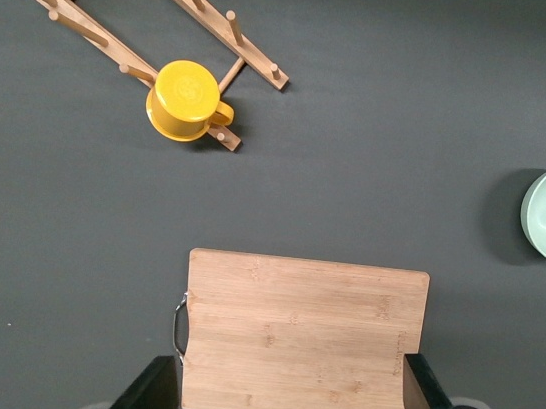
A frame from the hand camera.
Along the tool axis, the wooden cutting board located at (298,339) sits beyond the tool tip by 370 mm.
